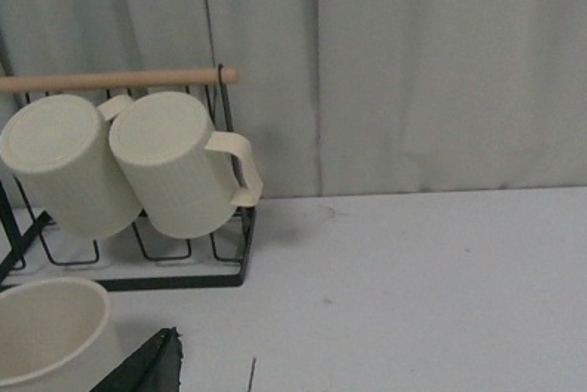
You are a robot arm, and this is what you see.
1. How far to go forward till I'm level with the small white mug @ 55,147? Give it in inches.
12.2
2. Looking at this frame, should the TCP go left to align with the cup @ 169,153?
yep
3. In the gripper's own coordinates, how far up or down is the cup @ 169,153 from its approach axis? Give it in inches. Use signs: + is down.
4.5
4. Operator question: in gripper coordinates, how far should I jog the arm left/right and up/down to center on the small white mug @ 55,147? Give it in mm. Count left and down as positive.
223, 111
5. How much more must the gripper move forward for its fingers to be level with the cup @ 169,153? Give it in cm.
30.6
